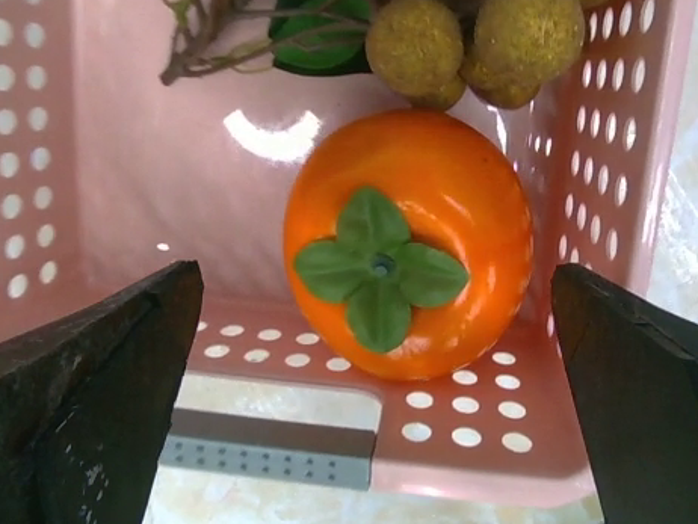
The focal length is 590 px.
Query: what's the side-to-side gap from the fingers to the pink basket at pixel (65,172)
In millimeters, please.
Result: Best guess: 125 mm to the left.
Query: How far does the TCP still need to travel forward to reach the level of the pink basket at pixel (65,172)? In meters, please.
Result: About 0.077 m along the axis.
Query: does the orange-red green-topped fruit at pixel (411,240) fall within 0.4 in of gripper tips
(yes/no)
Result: no
